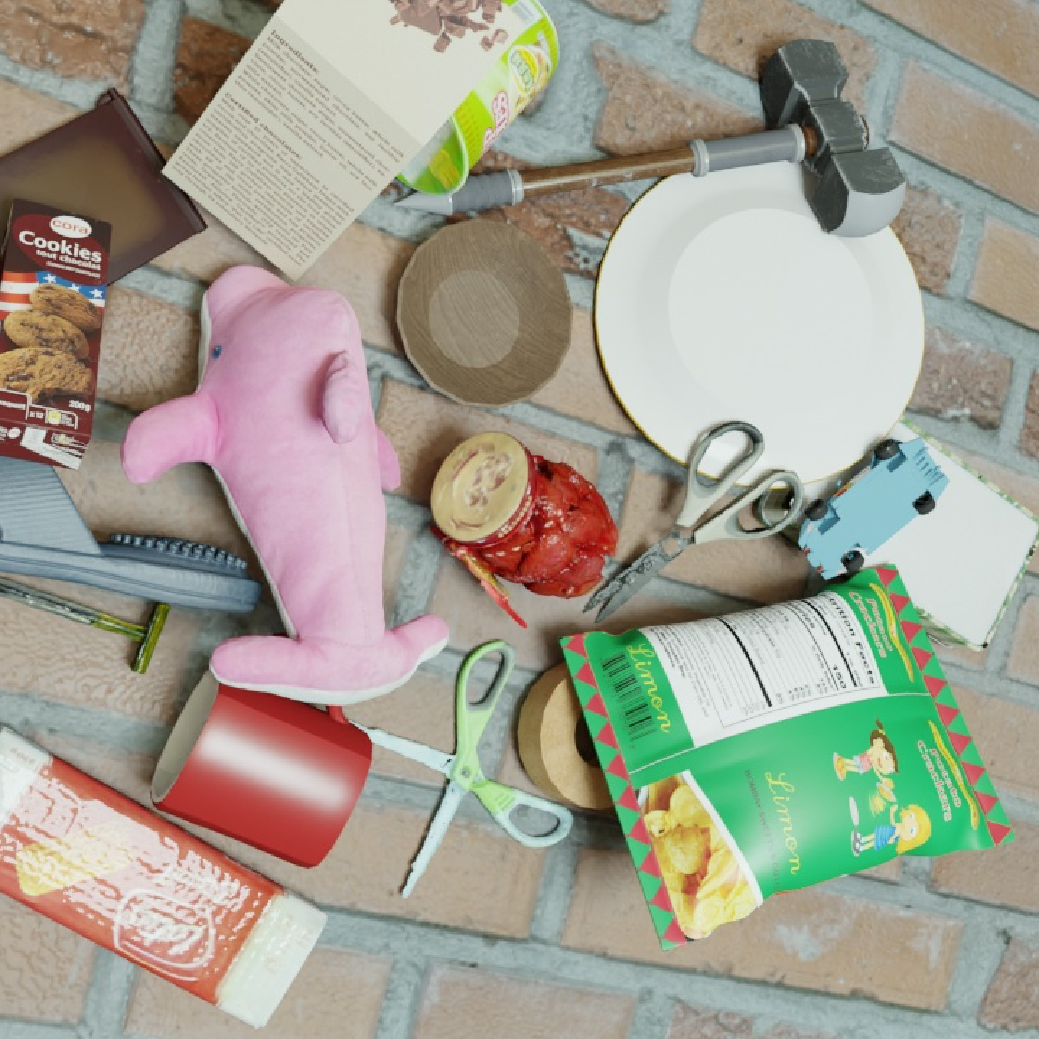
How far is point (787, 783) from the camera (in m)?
0.789
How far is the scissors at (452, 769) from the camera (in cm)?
83.7
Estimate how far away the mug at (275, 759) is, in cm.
75.6
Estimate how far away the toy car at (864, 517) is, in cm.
88.7
